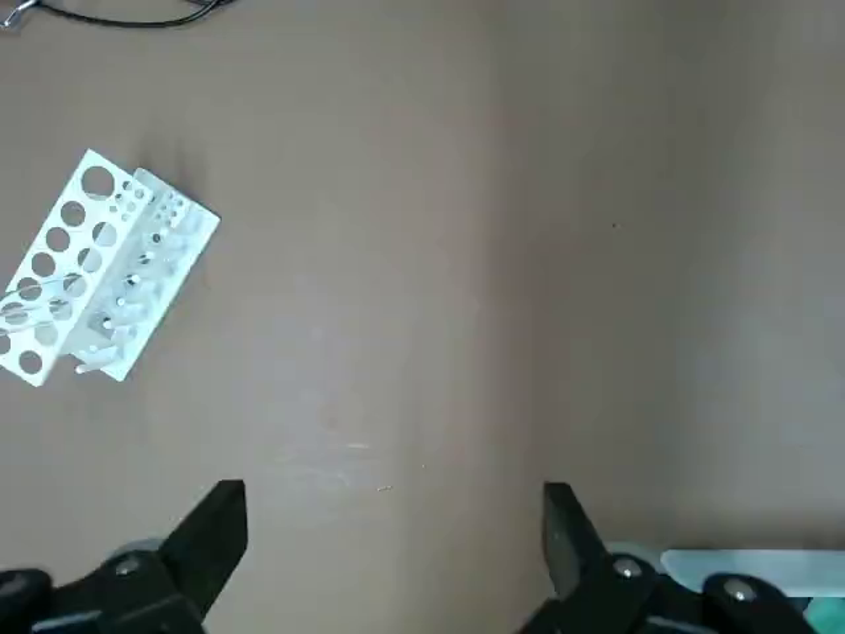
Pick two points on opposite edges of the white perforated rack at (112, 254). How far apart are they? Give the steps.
True span ~ 23.7 cm
Edge pixels: (33, 385), (158, 178)
Span in the image = sqrt((158 - 33)**2 + (385 - 178)**2) = 242 px
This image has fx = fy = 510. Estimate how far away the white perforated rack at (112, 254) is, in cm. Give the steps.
Depth = focal length * true span / span in the image = 510 * 23.7 / 242 = 49.9 cm
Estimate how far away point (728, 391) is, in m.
0.583
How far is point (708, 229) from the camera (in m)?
0.560
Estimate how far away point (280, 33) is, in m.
0.535
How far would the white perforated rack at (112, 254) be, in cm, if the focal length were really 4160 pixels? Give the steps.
Depth = focal length * true span / span in the image = 4160 * 23.7 / 242 = 407.4 cm
